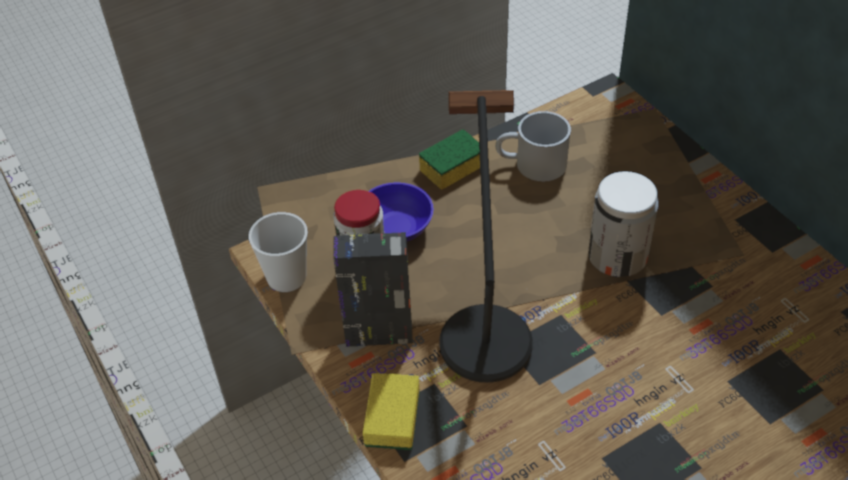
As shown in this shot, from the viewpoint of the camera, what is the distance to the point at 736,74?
1.649m

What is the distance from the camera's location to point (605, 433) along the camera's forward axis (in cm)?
140.1

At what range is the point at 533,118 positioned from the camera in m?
1.716

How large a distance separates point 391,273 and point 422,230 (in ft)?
0.742

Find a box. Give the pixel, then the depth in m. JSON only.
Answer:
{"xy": [373, 288], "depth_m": 1.412}

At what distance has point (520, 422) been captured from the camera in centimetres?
141.6

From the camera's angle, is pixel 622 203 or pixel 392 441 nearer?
pixel 392 441

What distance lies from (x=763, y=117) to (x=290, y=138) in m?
0.879

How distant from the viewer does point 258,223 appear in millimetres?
1543

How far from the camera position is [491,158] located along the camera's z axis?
175.5cm

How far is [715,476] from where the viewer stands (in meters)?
1.354

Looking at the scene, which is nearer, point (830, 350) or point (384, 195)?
point (830, 350)

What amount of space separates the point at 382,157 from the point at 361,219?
758mm

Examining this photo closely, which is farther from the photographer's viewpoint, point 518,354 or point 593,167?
point 593,167

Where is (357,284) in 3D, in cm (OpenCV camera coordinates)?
(-8.8, 5.9, 140.4)

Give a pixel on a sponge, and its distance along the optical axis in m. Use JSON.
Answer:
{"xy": [391, 411], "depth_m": 1.397}

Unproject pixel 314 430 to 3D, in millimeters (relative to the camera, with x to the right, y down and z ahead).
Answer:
(-255, 443, 2461)

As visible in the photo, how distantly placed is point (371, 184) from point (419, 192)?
104 mm

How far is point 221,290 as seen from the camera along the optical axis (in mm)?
2208
